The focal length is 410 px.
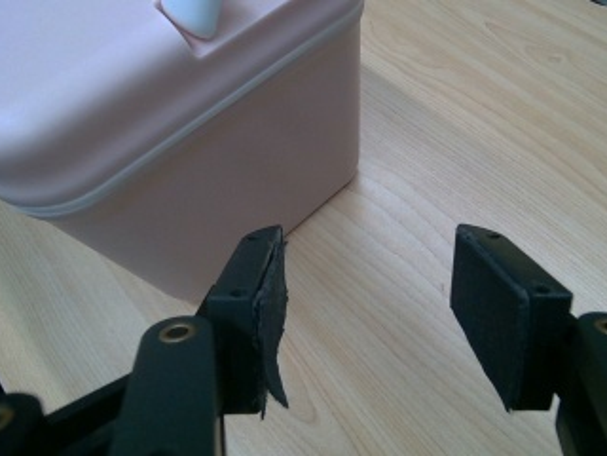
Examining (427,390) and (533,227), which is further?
(533,227)

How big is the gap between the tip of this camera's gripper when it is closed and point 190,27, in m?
0.087

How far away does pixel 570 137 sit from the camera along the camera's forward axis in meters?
0.265

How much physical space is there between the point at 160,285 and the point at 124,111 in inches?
4.45

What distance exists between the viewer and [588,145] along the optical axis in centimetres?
26.1

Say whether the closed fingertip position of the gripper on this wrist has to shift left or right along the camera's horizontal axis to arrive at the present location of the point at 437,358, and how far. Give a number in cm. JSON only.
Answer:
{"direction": "right", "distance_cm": 5.5}

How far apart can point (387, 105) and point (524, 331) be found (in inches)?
10.00

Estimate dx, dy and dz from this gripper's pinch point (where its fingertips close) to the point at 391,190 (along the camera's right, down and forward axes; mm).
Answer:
(41, -31, 155)

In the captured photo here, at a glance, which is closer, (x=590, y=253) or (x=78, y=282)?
(x=590, y=253)

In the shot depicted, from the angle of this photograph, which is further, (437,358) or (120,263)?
(437,358)

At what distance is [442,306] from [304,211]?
0.098 meters

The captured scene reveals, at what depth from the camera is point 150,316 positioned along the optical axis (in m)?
0.252

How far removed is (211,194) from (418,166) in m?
0.152

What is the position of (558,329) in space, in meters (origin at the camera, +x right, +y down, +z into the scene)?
(0.044, 0.017, 0.067)

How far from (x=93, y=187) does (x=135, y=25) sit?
0.051m

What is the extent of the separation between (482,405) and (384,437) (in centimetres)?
5.4

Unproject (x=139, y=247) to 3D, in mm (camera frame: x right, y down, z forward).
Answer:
(-67, 8, 174)

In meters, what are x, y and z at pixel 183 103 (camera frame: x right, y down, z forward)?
(-0.039, -0.040, 0.137)

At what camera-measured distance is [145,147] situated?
0.137 meters

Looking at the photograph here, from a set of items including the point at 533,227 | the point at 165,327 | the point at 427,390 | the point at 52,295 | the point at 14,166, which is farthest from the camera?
the point at 52,295

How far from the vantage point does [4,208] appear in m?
0.303

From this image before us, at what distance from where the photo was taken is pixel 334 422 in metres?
0.213

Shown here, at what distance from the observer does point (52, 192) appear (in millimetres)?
129

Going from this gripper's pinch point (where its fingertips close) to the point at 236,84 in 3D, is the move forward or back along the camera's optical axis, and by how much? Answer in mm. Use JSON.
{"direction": "forward", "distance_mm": 34}

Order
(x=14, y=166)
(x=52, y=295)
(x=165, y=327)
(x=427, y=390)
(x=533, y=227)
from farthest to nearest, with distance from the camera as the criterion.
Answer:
(x=52, y=295), (x=533, y=227), (x=427, y=390), (x=14, y=166), (x=165, y=327)

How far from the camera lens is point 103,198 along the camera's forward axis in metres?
0.138

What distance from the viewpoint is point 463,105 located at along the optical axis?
288mm
